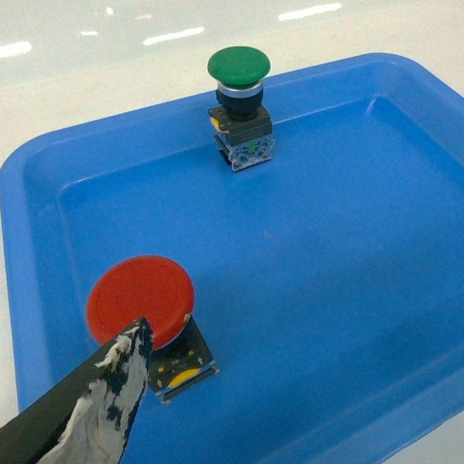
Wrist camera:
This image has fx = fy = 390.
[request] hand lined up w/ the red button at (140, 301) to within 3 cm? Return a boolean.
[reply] false
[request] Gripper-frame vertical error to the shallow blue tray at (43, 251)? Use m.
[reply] Move the gripper 0.043 m down.
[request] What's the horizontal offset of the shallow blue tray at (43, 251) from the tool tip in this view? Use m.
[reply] Roughly 0.136 m to the left.
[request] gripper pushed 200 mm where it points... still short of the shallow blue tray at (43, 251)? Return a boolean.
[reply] false
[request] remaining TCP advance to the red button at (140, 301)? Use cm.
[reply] Roughly 3.4 cm.
